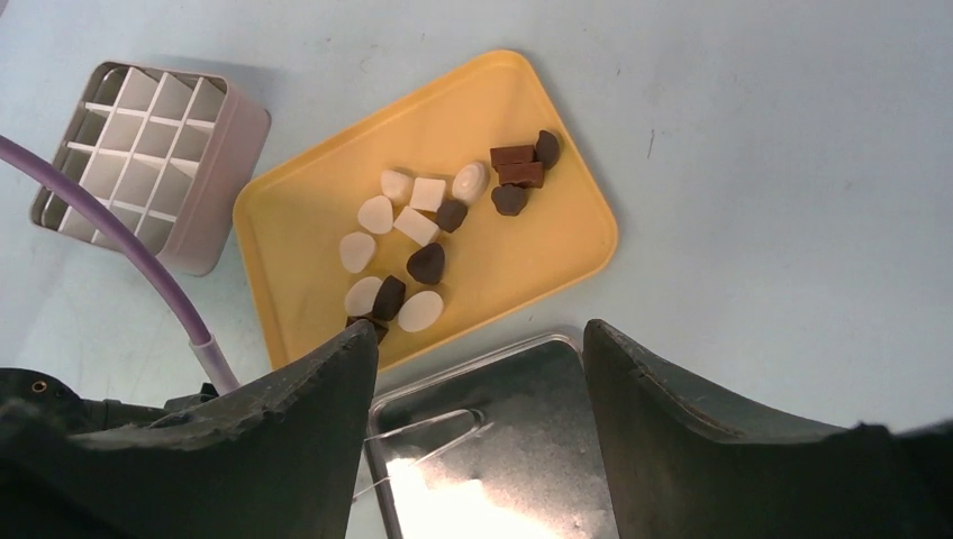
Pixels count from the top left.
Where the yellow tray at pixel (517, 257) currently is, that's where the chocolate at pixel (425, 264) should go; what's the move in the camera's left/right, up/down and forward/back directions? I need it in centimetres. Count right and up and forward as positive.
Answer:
[7.3, 0.5, 0.1]
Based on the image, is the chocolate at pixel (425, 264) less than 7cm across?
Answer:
yes
